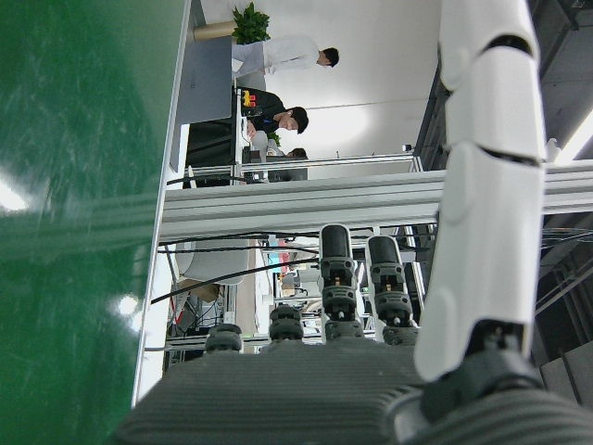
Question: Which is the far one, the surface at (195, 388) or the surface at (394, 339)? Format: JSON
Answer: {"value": "surface at (394, 339)"}

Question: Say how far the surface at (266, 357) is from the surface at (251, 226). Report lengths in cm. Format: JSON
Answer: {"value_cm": 44.9}

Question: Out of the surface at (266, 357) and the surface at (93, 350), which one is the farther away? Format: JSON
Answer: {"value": "surface at (93, 350)"}

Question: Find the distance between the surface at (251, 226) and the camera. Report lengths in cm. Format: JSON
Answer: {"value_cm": 53.7}

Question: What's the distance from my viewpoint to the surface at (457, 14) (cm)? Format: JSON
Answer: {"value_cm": 8.7}

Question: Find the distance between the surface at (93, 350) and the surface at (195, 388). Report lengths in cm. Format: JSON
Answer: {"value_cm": 19.6}

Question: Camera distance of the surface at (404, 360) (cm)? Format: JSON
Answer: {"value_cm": 9.1}

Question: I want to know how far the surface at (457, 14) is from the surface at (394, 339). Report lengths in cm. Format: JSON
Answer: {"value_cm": 15.0}

